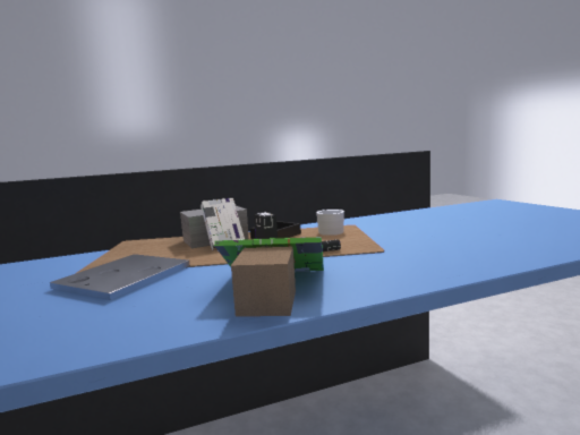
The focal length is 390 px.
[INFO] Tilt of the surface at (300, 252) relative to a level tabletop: 37 deg
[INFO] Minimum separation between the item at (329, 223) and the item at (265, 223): 12.7 centimetres
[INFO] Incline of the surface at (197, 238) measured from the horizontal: 89 deg
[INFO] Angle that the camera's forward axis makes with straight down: 80 deg
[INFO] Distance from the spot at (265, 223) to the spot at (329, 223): 16.5 centimetres
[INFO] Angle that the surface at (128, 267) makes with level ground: 0 deg
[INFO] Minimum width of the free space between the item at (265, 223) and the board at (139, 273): 15.9 centimetres
